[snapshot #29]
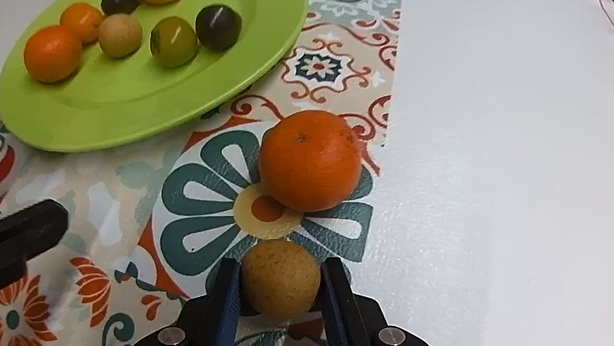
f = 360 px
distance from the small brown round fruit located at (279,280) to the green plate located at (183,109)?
Approximately 9.3 centimeters
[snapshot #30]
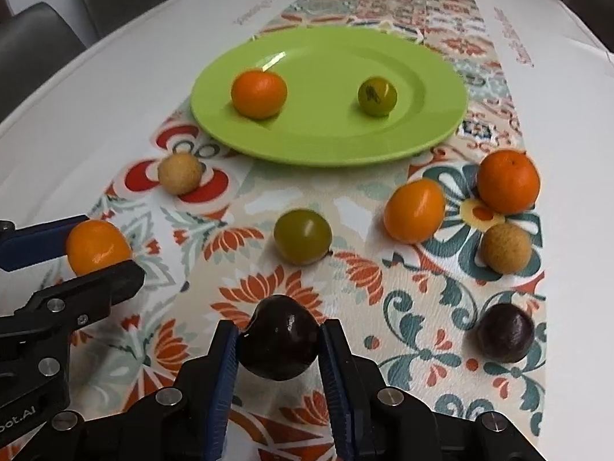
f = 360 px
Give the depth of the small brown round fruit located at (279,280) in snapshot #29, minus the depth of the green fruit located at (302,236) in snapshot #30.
-6.5 centimeters
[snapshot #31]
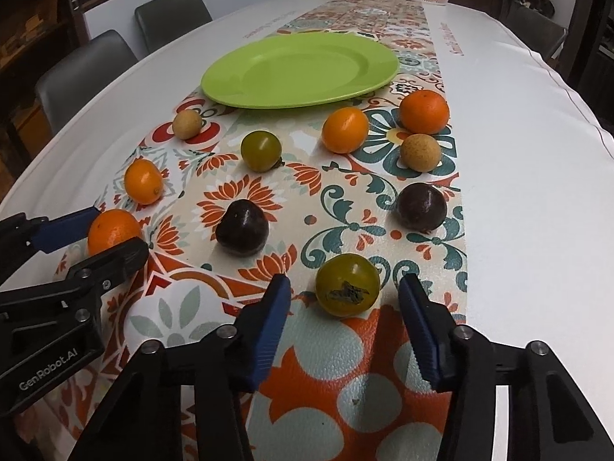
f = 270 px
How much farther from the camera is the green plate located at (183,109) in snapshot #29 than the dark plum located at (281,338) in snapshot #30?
4.7 centimeters
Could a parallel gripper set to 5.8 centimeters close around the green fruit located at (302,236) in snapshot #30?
Yes
